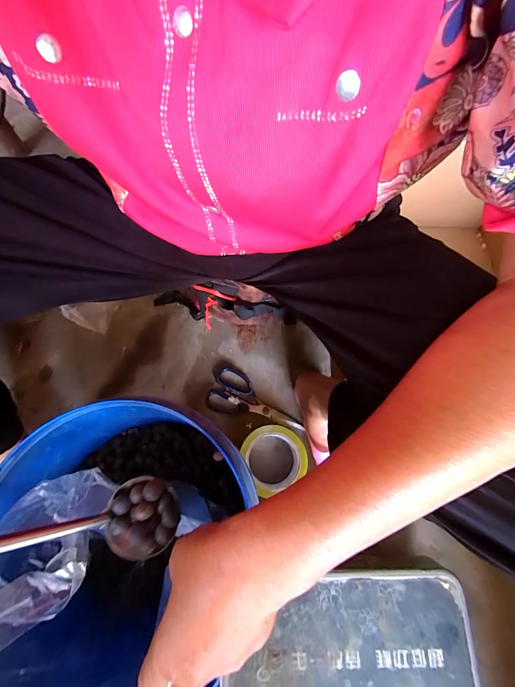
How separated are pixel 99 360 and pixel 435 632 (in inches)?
25.55

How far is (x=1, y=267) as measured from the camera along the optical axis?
0.905 ft

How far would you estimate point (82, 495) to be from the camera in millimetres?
278

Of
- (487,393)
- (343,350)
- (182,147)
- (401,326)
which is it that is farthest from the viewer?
(343,350)

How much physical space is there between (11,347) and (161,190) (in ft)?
1.809

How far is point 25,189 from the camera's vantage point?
10.95 inches

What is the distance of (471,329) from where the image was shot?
0.499 ft

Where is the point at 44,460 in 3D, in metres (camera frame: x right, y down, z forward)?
(-0.230, 0.127, 0.326)

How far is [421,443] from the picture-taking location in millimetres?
139

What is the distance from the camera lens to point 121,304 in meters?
0.604

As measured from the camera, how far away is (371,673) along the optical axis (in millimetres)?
364

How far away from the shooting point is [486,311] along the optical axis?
0.508 feet

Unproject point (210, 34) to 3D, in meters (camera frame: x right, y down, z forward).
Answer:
(-0.019, -0.127, 0.124)

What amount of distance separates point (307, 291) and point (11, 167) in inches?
11.79

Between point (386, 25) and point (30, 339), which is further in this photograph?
point (30, 339)

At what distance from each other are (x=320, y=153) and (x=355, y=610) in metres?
0.502

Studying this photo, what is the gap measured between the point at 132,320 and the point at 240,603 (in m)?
0.534

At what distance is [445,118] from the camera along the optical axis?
0.158m

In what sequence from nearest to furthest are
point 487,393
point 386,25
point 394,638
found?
point 386,25 < point 487,393 < point 394,638

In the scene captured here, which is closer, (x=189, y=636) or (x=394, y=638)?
(x=189, y=636)

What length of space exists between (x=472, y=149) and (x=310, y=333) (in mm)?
471

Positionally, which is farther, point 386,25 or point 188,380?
point 188,380

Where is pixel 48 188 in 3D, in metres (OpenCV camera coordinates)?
(-0.200, -0.148, 0.289)
